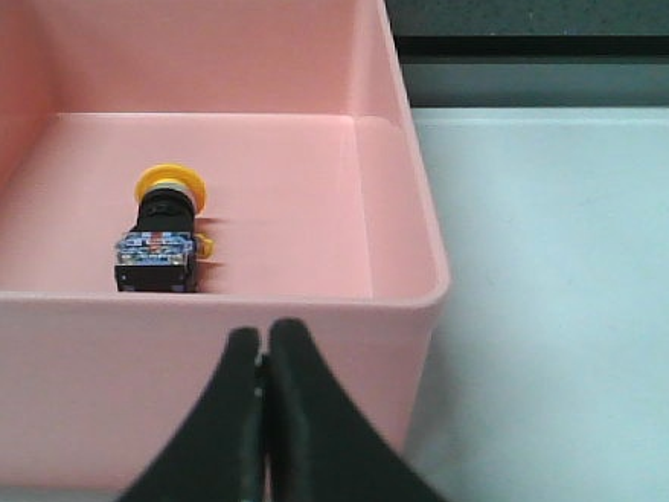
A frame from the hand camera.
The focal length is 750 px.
- aim check on the pink plastic box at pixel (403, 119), tolerance 4 centimeters
Reply YES or NO.
= NO.
